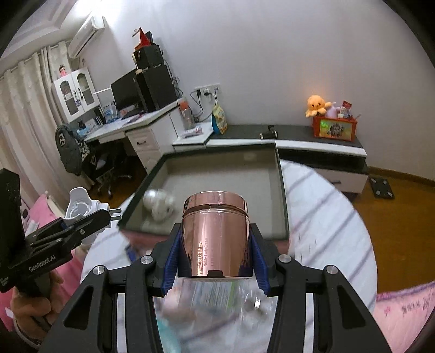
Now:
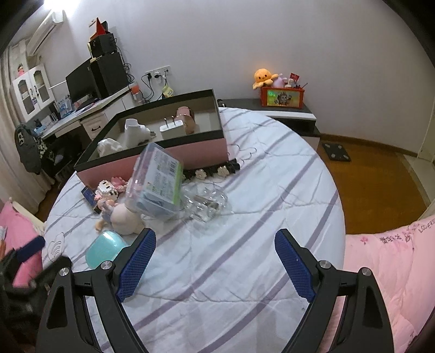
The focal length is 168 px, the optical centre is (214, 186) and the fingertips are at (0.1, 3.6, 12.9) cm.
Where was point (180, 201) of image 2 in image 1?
[233, 304]
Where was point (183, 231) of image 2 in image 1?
[231, 327]
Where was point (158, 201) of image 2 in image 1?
[212, 310]
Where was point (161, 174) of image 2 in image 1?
[218, 285]
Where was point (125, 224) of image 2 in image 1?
[175, 313]
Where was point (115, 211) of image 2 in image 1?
[166, 304]
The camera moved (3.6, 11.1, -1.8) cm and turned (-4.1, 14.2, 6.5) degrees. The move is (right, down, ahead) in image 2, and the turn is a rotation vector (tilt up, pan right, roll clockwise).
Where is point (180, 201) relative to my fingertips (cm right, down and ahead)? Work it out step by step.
In image 1: (233, 304)
Lens distortion: too large to triangulate
Depth by eye ~ 19.3 cm
Right of the camera = (x - centre x) * depth / focal length = (180 - 214) * 19.3 / 168 = -3.9 cm
Down from the camera = (y - centre y) * depth / focal length = (201 - 186) * 19.3 / 168 = 1.7 cm
From the fingertips = (right, down, depth) - fingertips = (-3.9, 1.7, 19.3) - (0.1, 3.6, 12.9) = (-4.0, -1.9, 6.4) cm
Would closing now pinch that exact spot? no
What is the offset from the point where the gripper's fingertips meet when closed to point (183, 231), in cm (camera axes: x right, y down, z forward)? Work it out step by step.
In image 1: (231, 327)
Lens distortion: too large to triangulate
Depth by eye ~ 18.4 cm
Right of the camera ~ -3.5 cm
Down from the camera ~ 5.1 cm
From the fingertips = (right, down, depth) - fingertips = (-3.5, 5.1, 18.4) - (0.1, 3.6, 12.9) = (-3.6, 1.5, 5.5) cm
Would closing now pinch that exact spot? no
